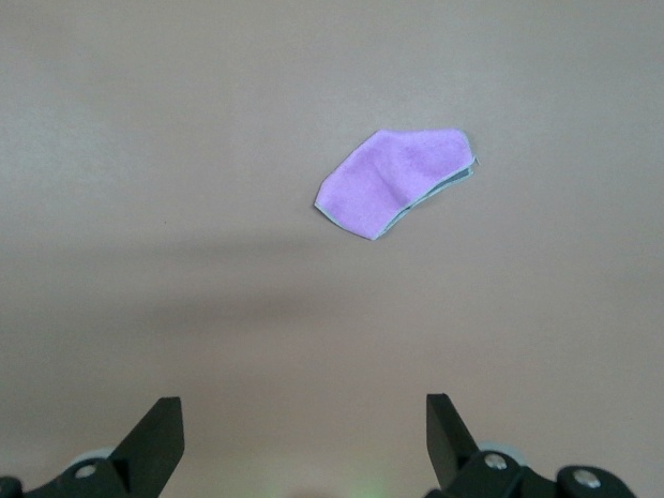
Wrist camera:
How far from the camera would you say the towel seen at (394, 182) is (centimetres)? around 60.4 centimetres
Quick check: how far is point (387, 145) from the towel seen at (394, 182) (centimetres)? around 5.5 centimetres
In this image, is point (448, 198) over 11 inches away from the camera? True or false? true
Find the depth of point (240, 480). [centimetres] around 70.1 centimetres
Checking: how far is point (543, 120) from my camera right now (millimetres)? around 598 millimetres
